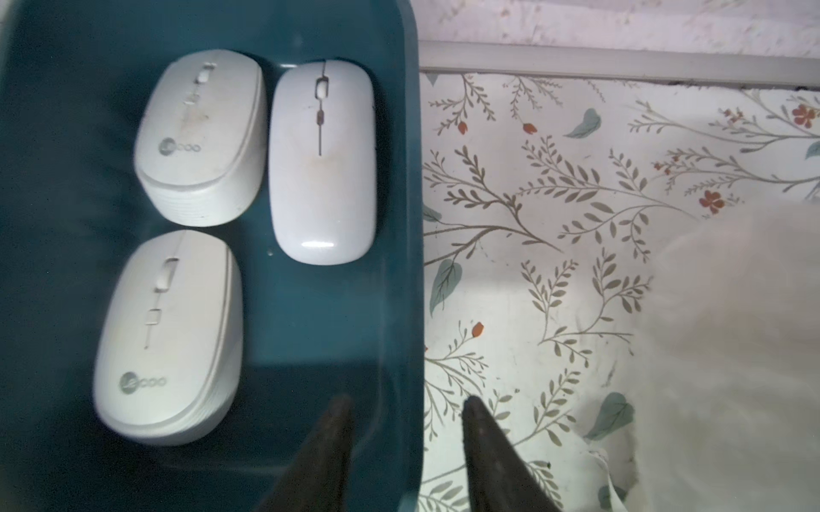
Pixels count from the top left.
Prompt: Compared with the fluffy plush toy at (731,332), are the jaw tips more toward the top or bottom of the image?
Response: Bottom

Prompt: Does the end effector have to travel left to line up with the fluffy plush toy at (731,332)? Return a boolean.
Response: False

